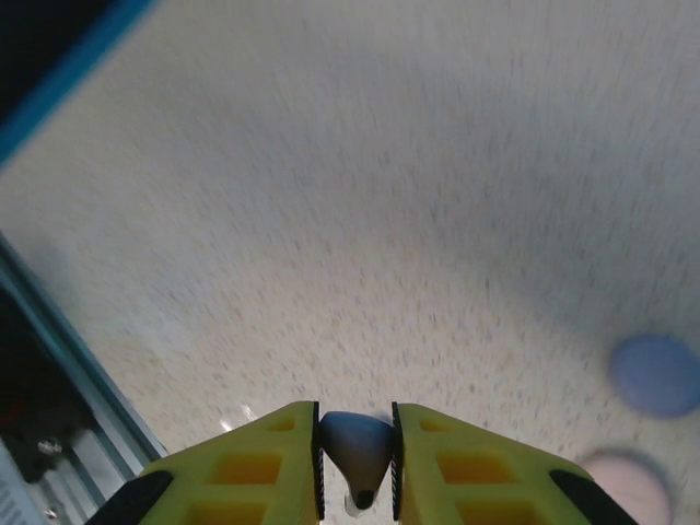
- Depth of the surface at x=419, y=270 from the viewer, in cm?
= 32.6
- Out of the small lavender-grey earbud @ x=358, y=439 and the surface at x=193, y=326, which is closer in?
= small lavender-grey earbud @ x=358, y=439
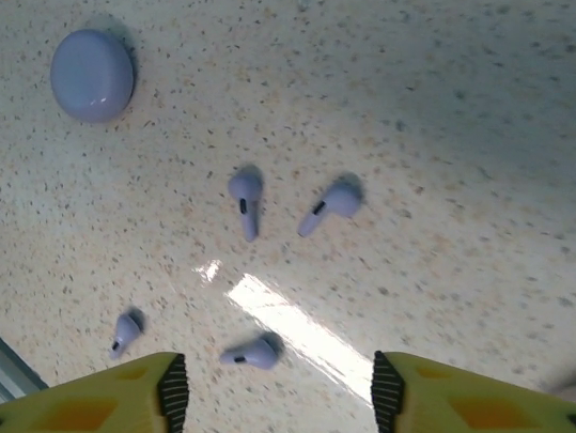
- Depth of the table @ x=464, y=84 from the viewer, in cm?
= 17.4
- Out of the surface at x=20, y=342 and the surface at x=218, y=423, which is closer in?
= surface at x=218, y=423
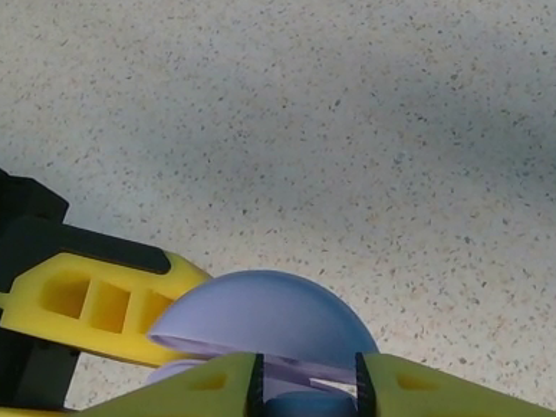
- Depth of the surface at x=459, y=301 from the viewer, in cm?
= 34.9
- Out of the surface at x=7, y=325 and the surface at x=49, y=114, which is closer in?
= surface at x=7, y=325
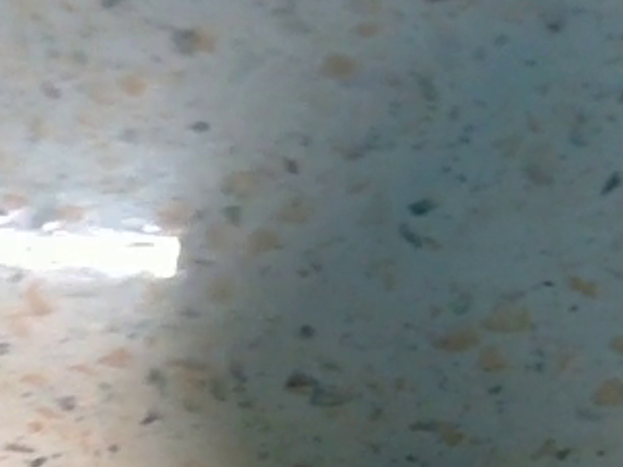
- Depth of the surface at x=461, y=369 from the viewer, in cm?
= 7.6
